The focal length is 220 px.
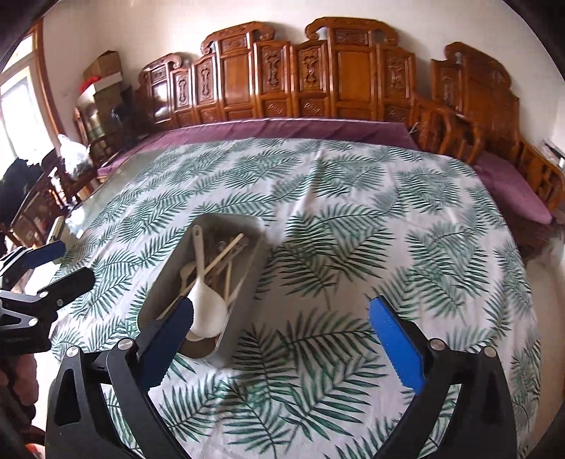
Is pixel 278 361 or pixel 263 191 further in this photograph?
pixel 263 191

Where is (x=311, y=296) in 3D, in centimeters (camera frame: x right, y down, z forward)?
(4.0, 7.6, 27.6)

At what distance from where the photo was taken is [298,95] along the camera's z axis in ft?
3.445

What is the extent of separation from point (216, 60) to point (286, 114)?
0.628m

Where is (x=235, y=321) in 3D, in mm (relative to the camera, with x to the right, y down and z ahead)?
(-52, 93, 229)

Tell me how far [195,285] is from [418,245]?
34.0 cm

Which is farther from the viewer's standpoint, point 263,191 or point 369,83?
point 369,83

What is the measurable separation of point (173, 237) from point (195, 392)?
0.934 feet

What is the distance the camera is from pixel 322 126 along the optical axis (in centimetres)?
95.7

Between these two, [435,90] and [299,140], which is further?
[435,90]

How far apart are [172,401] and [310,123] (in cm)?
117.6

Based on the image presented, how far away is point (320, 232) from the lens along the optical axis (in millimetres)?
351

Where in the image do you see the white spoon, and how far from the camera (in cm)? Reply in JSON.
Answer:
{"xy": [208, 311], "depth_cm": 23.1}

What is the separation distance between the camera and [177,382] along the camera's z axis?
20.7 centimetres

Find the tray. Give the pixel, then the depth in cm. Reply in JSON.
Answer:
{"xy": [254, 254], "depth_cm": 26.9}

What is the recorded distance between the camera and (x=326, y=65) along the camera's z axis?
898mm

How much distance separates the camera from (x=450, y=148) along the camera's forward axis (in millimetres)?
520

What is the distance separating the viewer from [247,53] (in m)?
0.957

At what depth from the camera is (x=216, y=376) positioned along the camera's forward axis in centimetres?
21.4
